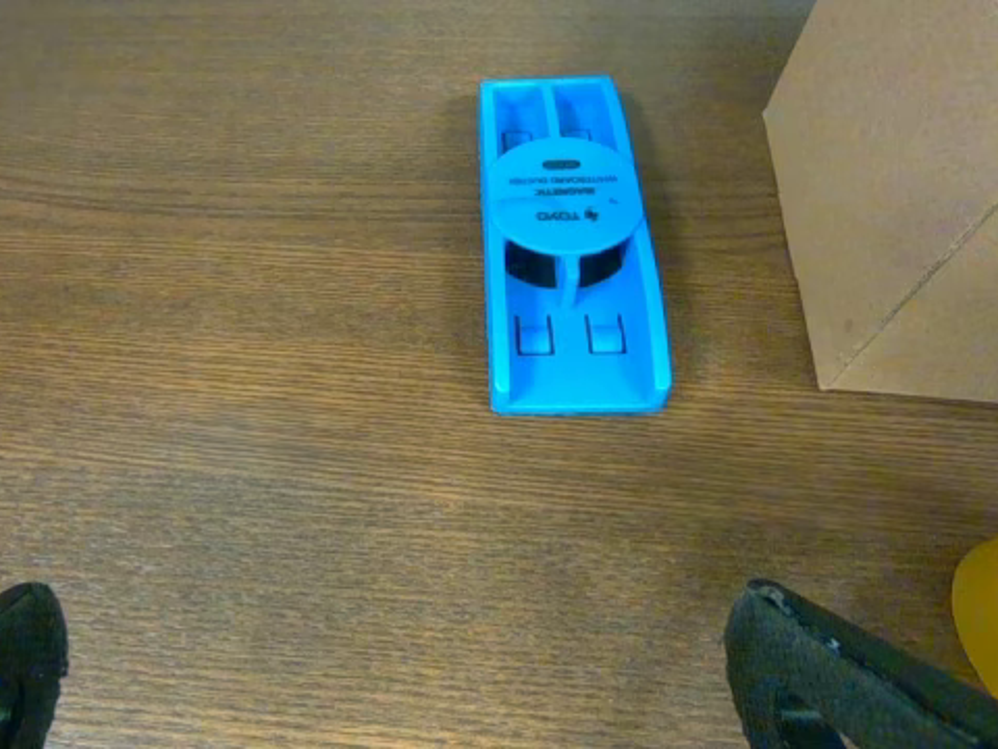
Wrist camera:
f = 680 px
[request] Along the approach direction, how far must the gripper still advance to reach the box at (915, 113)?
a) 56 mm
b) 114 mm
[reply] b
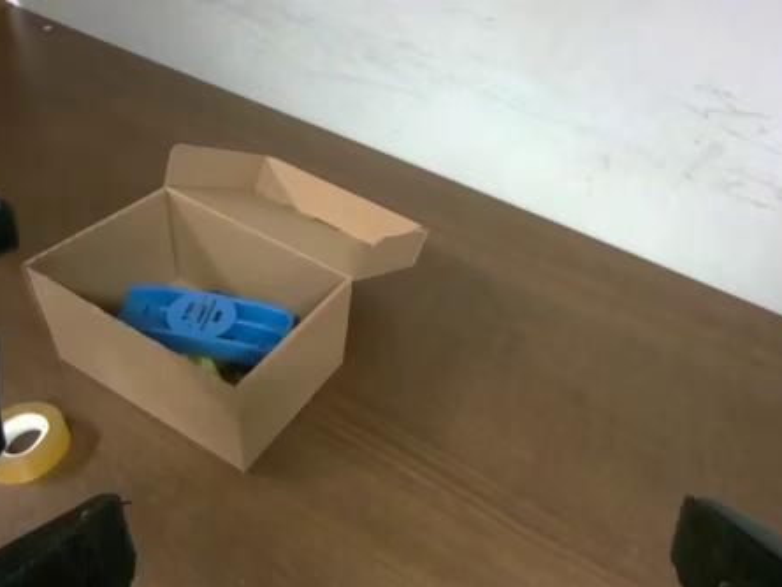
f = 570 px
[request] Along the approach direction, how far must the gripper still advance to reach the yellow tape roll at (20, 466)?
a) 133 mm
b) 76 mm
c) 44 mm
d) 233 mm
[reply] d
